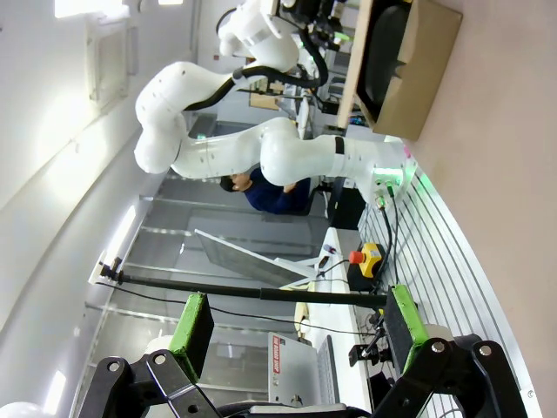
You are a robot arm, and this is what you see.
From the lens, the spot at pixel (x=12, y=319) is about 1.43 m away.
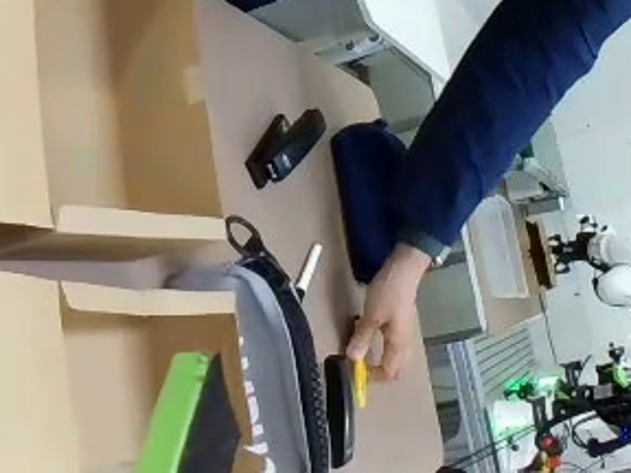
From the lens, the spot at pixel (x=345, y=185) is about 1.02 m away.
